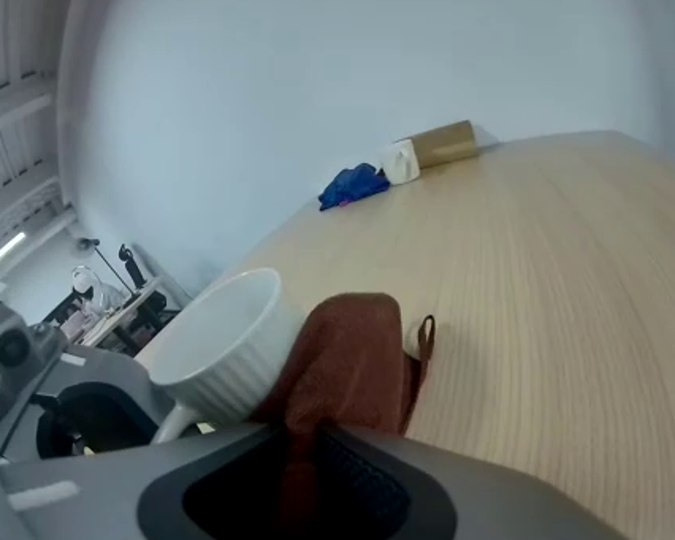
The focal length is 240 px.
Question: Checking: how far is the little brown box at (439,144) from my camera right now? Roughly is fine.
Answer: The little brown box at (439,144) sits about 0.58 meters away.

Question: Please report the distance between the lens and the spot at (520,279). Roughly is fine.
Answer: It's roughly 0.19 meters from the lens.

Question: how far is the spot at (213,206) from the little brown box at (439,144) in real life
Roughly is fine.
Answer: I'd say 1.19 meters.

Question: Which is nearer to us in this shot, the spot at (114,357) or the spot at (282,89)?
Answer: The spot at (114,357), by the look of it.

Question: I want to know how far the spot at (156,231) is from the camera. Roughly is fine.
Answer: I'd say 1.74 meters.

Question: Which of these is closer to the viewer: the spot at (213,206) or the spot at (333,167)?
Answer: The spot at (333,167), I think.

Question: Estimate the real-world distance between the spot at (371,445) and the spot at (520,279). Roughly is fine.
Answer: Roughly 0.19 meters in a straight line.

